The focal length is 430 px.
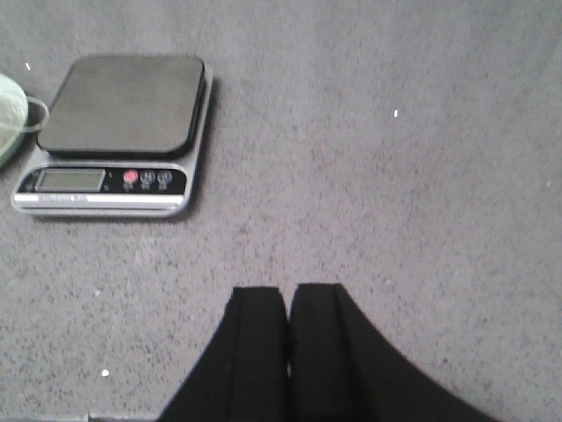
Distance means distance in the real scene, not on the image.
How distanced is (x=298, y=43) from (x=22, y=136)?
320 mm

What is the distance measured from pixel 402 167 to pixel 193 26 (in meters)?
0.331

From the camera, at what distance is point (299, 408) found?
70 millimetres

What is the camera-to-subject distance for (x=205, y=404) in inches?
2.63

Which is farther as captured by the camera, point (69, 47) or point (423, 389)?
point (69, 47)

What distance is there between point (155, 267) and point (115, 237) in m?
0.048

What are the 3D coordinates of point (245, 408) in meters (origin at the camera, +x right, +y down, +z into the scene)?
(-0.005, 0.031, 0.066)

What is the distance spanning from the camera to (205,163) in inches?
16.11

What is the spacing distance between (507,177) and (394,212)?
11.5 centimetres

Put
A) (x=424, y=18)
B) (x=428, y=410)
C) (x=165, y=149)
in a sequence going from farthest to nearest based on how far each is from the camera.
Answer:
(x=424, y=18) → (x=165, y=149) → (x=428, y=410)

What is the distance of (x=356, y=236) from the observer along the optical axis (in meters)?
0.359

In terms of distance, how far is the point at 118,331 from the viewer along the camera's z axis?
31.2 cm

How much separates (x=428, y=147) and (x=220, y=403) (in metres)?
0.395

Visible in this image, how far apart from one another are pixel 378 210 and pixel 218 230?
0.139 meters

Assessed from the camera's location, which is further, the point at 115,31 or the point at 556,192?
the point at 115,31

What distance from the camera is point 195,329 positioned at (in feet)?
1.025

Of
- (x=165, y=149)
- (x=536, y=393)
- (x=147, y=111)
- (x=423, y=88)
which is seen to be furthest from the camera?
(x=423, y=88)

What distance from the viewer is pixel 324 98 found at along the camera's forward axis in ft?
1.535

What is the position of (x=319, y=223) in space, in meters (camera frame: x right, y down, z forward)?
(0.035, 0.020, 0.368)

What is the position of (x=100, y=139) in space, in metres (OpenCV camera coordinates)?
(-0.156, -0.054, 0.381)

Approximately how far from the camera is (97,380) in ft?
0.958

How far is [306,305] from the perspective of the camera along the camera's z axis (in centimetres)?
10.0
